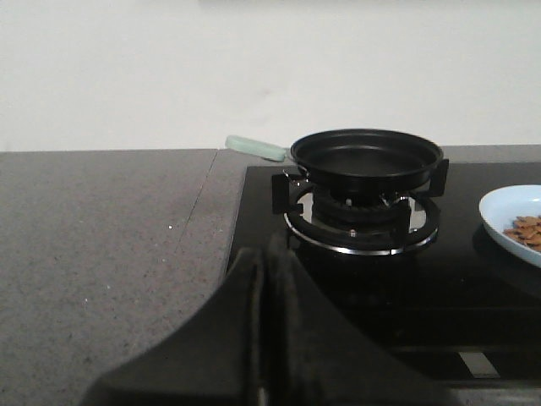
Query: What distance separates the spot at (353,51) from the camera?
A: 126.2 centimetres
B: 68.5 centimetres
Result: B
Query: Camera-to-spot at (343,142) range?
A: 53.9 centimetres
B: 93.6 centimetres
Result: A
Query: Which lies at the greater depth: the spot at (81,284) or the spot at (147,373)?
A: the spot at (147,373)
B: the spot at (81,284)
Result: B
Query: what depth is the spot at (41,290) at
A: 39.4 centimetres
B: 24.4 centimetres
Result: A
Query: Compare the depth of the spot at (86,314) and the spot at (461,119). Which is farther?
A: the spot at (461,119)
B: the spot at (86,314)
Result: A
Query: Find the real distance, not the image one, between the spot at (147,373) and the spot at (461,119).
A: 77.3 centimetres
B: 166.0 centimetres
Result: A
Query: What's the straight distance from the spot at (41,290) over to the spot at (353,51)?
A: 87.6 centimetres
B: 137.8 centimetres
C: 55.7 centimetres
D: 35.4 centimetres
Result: C
